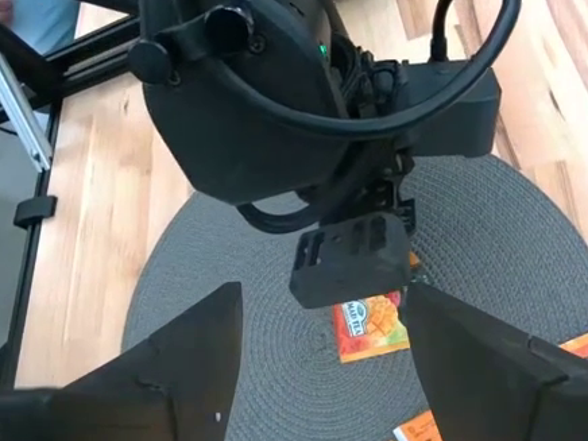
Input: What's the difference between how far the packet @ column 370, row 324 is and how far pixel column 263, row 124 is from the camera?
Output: By about 18 cm.
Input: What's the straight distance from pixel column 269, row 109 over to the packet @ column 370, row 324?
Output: Estimated: 22 cm.
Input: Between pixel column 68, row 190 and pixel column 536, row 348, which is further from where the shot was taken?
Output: Pixel column 68, row 190 is further away.
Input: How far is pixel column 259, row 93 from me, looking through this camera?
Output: Looks like 13 cm.
